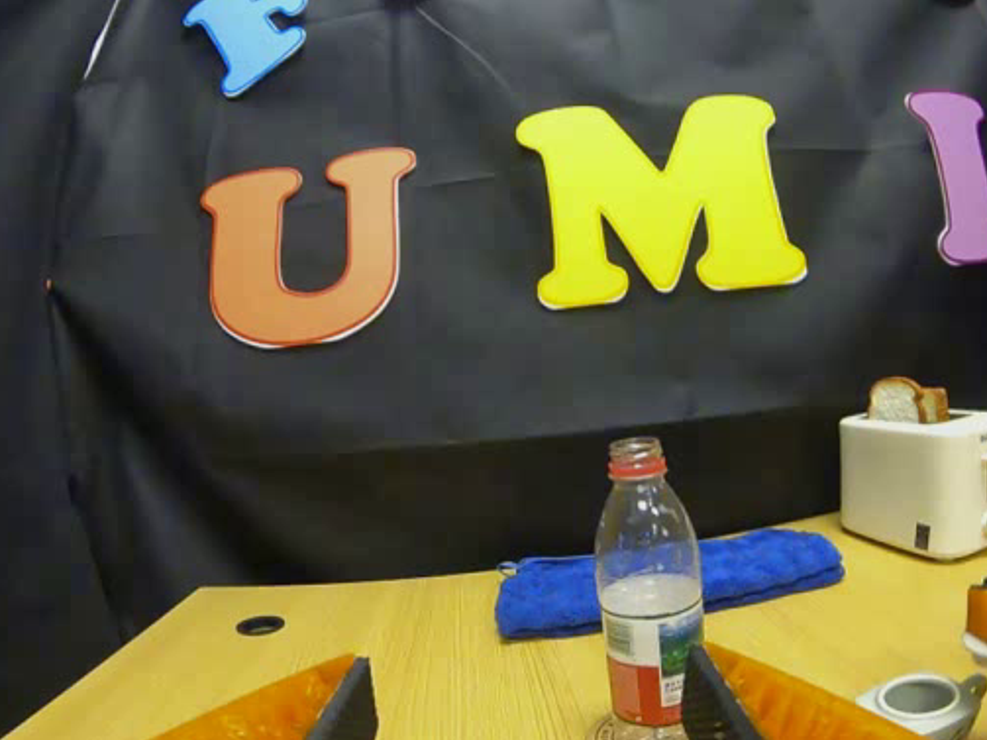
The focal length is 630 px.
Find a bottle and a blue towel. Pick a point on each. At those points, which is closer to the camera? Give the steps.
Bottle: at (642, 540), depth ≈ 30.7 cm
Blue towel: at (764, 564), depth ≈ 55.4 cm
Compare the depths: 30.7 < 55.4
Closer to the camera: bottle
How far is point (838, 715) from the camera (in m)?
0.100
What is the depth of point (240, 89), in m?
0.735
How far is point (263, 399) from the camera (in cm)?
71.8
